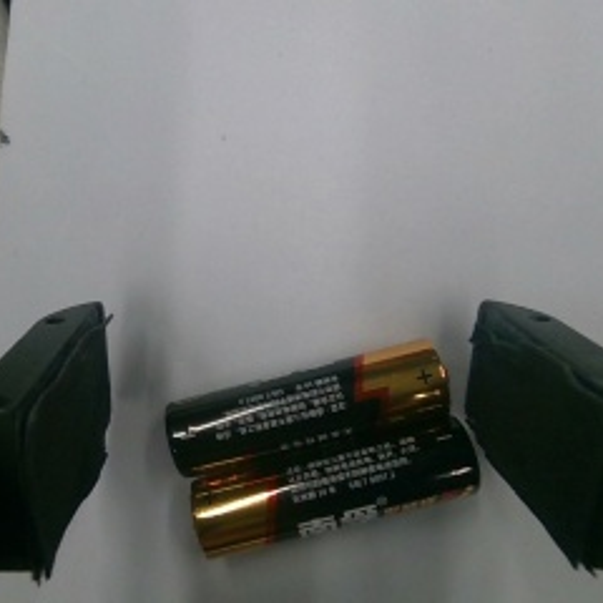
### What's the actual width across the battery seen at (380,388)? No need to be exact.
12 mm

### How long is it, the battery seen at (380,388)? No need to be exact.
48 mm

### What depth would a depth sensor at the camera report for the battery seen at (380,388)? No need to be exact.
92 mm

